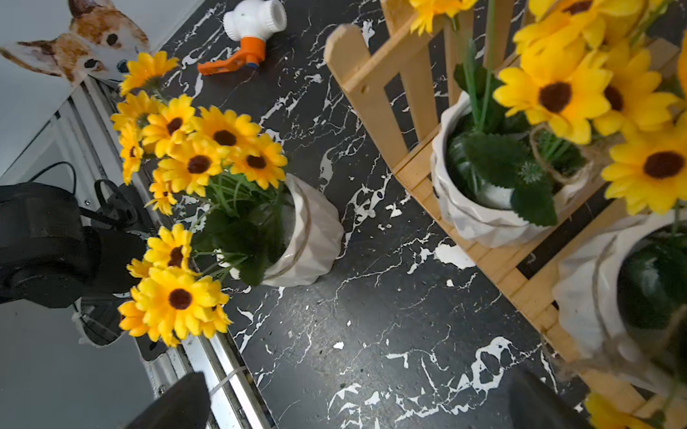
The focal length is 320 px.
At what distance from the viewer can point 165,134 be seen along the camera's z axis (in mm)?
198

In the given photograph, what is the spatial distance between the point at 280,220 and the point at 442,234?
137mm

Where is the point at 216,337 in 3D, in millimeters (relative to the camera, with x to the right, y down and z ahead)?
(-127, 115, 333)

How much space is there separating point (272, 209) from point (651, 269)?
22.9 centimetres

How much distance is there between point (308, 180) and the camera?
0.331 metres

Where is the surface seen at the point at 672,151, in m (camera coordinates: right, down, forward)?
(0.114, -0.020, 0.104)

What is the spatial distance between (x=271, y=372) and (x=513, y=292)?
0.726 ft

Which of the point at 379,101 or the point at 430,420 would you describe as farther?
the point at 430,420

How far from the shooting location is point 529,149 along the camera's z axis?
16.1cm

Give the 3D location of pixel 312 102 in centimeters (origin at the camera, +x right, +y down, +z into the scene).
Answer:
(-3.3, -11.4, 34.9)

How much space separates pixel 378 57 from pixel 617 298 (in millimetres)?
165

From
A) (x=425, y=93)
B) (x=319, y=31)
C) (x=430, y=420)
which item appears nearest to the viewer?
(x=425, y=93)

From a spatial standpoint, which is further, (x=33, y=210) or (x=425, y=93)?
(x=33, y=210)

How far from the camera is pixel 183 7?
50.6cm

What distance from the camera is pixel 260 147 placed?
0.654 feet

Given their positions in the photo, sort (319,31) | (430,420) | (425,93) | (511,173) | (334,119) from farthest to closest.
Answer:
(319,31), (334,119), (430,420), (425,93), (511,173)

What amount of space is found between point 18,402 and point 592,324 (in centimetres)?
59.6

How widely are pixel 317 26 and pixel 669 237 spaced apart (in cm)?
35.9

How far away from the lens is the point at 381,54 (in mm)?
162

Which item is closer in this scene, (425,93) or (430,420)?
(425,93)

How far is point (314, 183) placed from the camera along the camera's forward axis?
0.328m

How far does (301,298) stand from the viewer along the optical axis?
309 mm

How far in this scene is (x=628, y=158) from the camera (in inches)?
4.47
